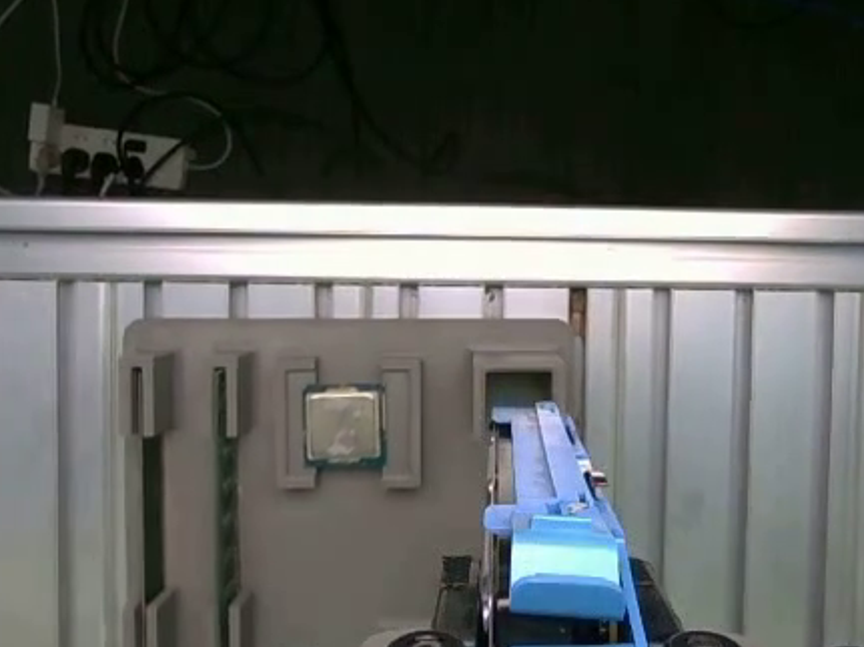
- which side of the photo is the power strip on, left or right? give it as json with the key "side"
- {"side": "left"}
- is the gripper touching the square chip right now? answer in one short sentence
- no, there's a clear gap between the gripper and the chip.
- How about the processor chip near (343, 427), does it exceed 7 centimetres across?
- no
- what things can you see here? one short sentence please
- a grey holder plate with a square chip on it, a blue and black gripper, a ridged metal surface, and a power strip with cables.
